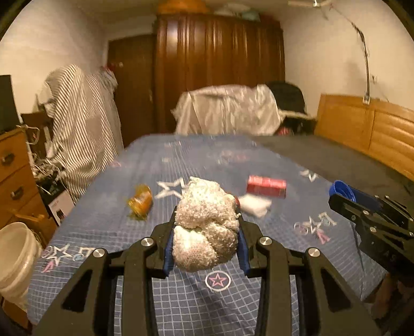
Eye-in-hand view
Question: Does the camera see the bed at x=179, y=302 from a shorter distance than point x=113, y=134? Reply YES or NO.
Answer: YES

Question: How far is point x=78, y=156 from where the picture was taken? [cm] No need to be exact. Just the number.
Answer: 97

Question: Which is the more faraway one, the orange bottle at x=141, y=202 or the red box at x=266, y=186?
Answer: red box

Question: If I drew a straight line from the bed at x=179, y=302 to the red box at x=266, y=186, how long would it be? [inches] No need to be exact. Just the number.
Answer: 16

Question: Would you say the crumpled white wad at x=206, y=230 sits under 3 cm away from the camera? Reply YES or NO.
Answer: NO

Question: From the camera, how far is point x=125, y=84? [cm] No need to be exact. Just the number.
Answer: 209

